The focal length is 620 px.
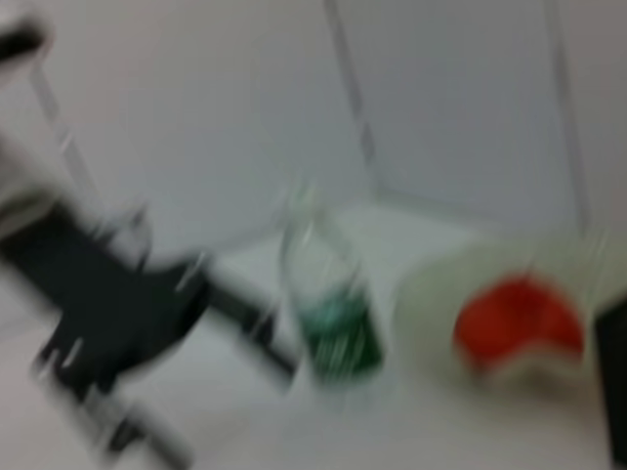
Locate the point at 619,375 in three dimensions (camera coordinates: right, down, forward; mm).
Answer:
(156, 72, 317)

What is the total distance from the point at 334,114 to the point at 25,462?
0.61m

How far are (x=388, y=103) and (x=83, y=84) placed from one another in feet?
1.28

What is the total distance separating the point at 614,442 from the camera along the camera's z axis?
342 mm

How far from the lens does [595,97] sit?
1.767 feet

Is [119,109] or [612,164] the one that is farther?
[119,109]

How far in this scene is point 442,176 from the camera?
0.80 metres

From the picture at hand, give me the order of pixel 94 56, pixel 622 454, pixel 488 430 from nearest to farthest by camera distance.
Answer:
pixel 622 454, pixel 488 430, pixel 94 56

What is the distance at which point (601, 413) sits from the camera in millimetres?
383

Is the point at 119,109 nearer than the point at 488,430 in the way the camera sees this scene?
No

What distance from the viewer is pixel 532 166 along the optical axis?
2.111 ft

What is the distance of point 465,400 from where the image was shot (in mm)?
427

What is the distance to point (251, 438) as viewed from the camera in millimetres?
445

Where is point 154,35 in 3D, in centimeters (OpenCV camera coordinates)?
(-19.8, -24.8, 78.2)

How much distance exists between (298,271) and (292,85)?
1.675 feet

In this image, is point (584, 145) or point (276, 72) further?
point (276, 72)

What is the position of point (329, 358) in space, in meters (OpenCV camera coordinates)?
(0.011, 0.087, 0.433)

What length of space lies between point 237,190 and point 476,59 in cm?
38.1

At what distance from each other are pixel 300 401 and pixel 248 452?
60 millimetres

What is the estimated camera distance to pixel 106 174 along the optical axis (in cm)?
80.8

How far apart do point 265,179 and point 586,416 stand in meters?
0.60

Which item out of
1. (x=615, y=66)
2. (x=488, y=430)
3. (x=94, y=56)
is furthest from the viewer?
(x=94, y=56)

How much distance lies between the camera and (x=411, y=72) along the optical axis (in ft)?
2.52
